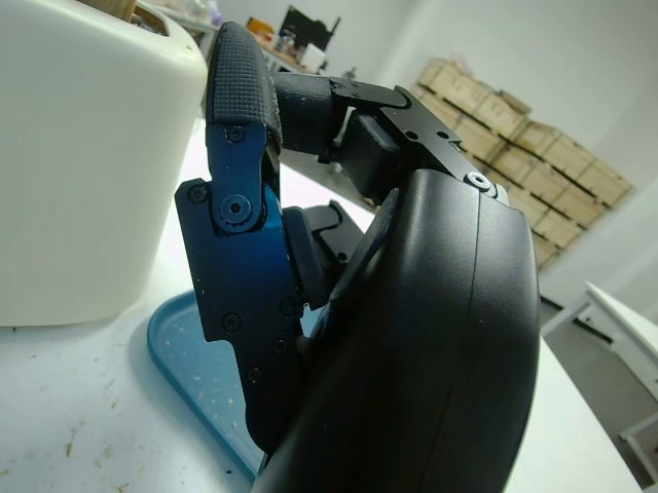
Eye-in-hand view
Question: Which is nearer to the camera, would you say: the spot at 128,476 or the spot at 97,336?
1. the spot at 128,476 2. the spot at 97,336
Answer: 1

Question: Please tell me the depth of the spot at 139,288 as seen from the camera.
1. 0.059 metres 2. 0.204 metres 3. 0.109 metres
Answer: 2

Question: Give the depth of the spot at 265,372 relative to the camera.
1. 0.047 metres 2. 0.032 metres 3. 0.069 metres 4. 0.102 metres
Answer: 3

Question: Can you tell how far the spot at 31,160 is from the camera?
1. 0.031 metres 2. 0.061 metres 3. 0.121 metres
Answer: 3

